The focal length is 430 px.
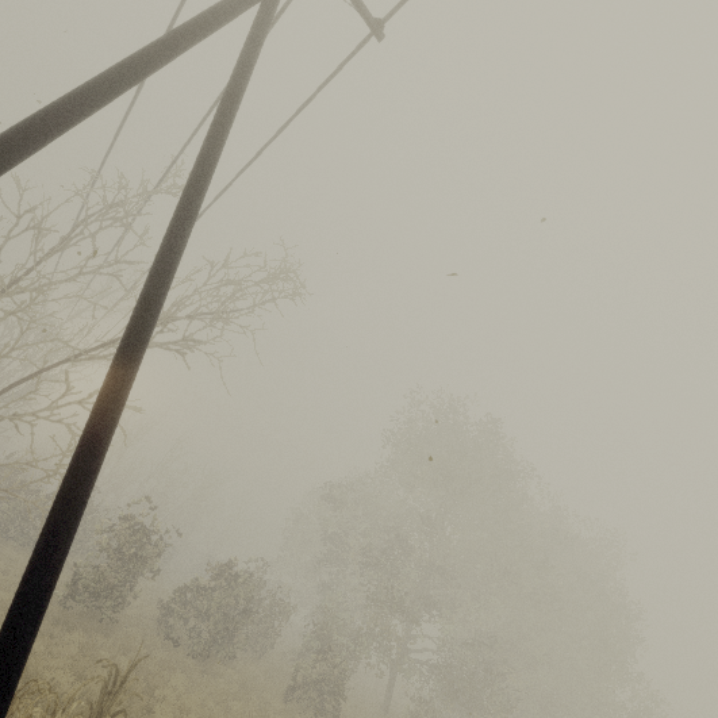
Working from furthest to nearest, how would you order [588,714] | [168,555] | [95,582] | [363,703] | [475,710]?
1. [168,555]
2. [588,714]
3. [363,703]
4. [475,710]
5. [95,582]

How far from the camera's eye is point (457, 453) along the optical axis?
85.1 feet

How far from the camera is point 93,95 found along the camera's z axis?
425 cm

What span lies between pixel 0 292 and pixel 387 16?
9455mm

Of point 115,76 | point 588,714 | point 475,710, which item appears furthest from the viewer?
point 588,714

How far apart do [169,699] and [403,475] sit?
17.6 m

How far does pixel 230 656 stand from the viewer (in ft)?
56.6

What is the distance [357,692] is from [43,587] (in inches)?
1146

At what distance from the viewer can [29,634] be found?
343cm

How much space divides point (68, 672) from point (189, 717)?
331cm

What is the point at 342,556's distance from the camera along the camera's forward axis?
27.1m

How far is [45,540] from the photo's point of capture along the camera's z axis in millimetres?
3586

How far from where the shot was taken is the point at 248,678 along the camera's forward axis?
17758mm

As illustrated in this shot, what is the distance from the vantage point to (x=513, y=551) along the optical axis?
2544cm

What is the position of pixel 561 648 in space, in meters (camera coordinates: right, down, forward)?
(11.34, 16.17, 24.22)

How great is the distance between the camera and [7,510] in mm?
19261

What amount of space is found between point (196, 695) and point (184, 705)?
1.67 metres

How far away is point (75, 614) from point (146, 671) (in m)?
3.74

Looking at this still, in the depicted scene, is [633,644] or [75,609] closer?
[75,609]

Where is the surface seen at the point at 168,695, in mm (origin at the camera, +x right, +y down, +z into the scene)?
(-5084, 9015, 11646)

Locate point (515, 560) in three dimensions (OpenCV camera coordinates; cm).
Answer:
(901, 1156, 2482)

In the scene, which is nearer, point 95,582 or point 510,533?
point 95,582

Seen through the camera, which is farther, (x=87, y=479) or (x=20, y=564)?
(x=20, y=564)
